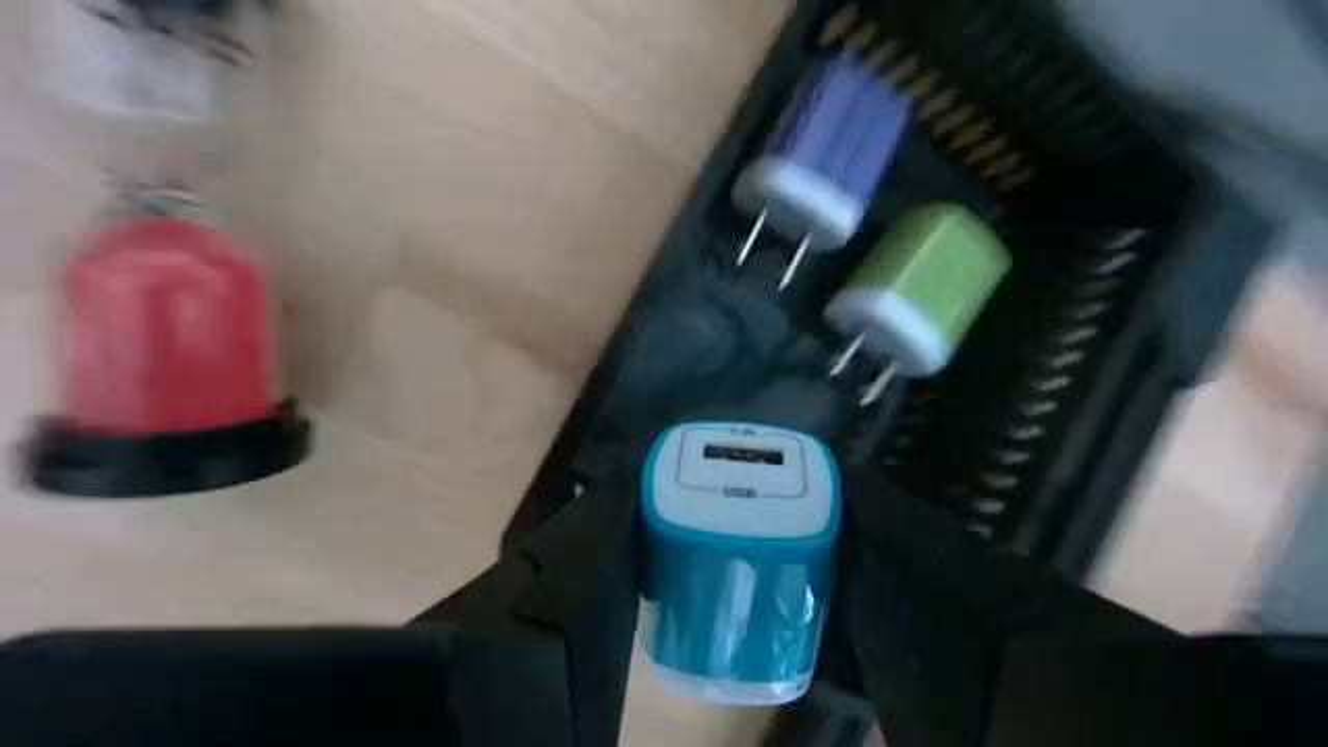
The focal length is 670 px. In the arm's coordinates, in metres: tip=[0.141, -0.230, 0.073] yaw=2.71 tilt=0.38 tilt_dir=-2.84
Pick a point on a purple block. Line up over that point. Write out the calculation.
Purple block: at (824, 144)
Where the gripper would land: (734, 490)
Error right in the picture ≈ 0.041 m
Error up in the picture ≈ 0.068 m
Picture right, in the arm's axes = (cos(yaw), sin(yaw)) = (cos(2.71), sin(2.71)) = (-0.908, 0.418)
Picture up, in the arm's axes = (-sin(yaw), cos(yaw)) = (-0.418, -0.908)
Move = error right × picture right + error up × picture up = 0.041 × (-0.908, 0.418) + 0.068 × (-0.418, -0.908) = (-0.066, -0.045) m
Target = tip + move = (0.141, -0.230) + (-0.066, -0.045) = (0.075, -0.275) m
Distance to move = √((-0.066)² + (-0.045)²) = 0.080 m
Lined up already (within 0.02 m)? 0.080 ≥ 0.02, so no
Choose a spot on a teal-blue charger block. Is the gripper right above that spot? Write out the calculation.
Teal-blue charger block: at (739, 544)
Where the gripper would land: (734, 490)
Error right in the picture ≈ -0.009 m
Error up in the picture ≈ 0.000 m
Picture right, in the arm's axes = (cos(yaw), sin(yaw)) = (cos(2.71), sin(2.71)) = (-0.908, 0.418)
Picture up, in the arm's axes = (-sin(yaw), cos(yaw)) = (-0.418, -0.908)
Move = error right × picture right + error up × picture up = -0.009 × (-0.908, 0.418) + 0.000 × (-0.418, -0.908) = (0.008, -0.004) m
Target = tip + move = (0.141, -0.230) + (0.008, -0.004) = (0.149, -0.234) m
Distance to move = √(0.008² + (-0.004)²) = 0.009 m
Lined up (within 0.02 m)? 0.009 < 0.02, so yes
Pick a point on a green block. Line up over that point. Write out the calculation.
Green block: at (926, 281)
Where the gripper would land: (734, 490)
Error right in the picture ≈ 0.074 m
Error up in the picture ≈ 0.036 m
Picture right, in the arm's axes = (cos(yaw), sin(yaw)) = (cos(2.71), sin(2.71)) = (-0.908, 0.418)
Picture up, in the arm's axes = (-sin(yaw), cos(yaw)) = (-0.418, -0.908)
Move = error right × picture right + error up × picture up = 0.074 × (-0.908, 0.418) + 0.036 × (-0.418, -0.908) = (-0.082, -0.002) m
Target = tip + move = (0.141, -0.230) + (-0.082, -0.002) = (0.059, -0.232) m
Distance to move = √((-0.082)² + (-0.002)²) = 0.082 m
Lined up already (within 0.02 m)? 0.082 ≥ 0.02, so no
